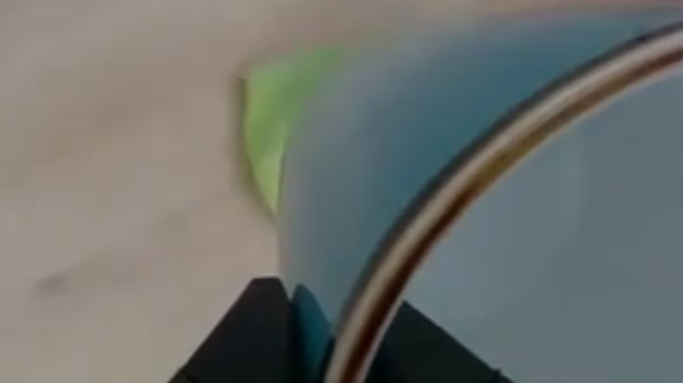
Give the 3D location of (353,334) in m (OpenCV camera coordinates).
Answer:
(0.001, 0.014, 0.076)

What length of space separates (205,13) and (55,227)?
4.80 inches

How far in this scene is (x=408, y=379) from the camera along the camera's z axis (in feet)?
0.25

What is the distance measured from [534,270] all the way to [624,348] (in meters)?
0.02

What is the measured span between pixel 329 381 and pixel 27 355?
12.16 inches

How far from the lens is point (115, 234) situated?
35.3 centimetres

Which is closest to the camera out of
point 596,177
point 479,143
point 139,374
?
point 479,143

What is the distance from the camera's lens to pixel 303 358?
0.09m

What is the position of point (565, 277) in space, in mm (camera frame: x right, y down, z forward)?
(39, 15, 143)

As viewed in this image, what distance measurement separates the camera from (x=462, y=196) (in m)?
0.07

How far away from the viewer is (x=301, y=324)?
0.309 feet

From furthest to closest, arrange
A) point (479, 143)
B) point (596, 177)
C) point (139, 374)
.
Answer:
point (139, 374) → point (596, 177) → point (479, 143)

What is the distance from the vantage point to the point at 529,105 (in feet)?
0.23

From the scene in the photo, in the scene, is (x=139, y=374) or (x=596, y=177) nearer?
(x=596, y=177)

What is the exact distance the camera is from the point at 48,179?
0.34 metres

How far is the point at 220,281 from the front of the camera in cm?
38.0

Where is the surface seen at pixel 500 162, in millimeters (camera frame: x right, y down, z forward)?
(14, -3, 71)

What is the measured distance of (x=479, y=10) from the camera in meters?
0.42

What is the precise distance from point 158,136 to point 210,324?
0.322 ft

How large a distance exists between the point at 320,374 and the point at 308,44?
31.5 cm

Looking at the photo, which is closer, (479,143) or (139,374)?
(479,143)

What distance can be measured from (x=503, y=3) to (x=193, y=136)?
0.18 metres
